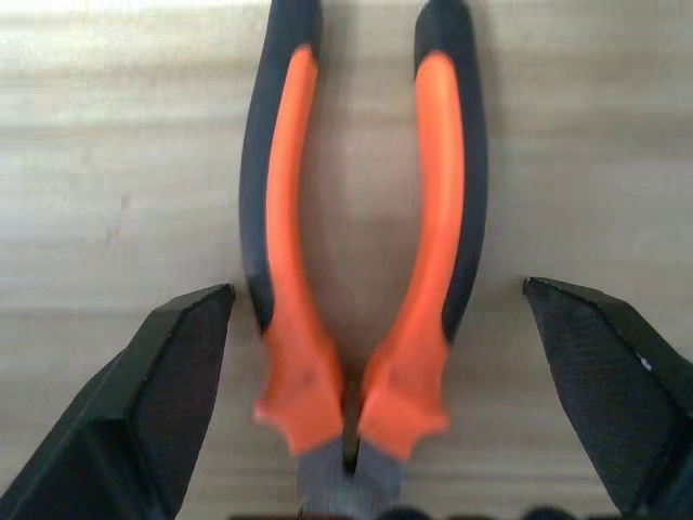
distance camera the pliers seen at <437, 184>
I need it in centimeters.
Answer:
around 9.1 centimeters
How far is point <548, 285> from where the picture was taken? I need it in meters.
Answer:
around 0.088 meters
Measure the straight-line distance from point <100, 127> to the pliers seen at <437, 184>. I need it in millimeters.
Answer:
around 82 millimeters
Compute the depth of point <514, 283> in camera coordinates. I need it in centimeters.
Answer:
around 10.2 centimeters
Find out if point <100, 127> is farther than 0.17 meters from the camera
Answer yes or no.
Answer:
no
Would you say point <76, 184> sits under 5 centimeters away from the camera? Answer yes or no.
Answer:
no
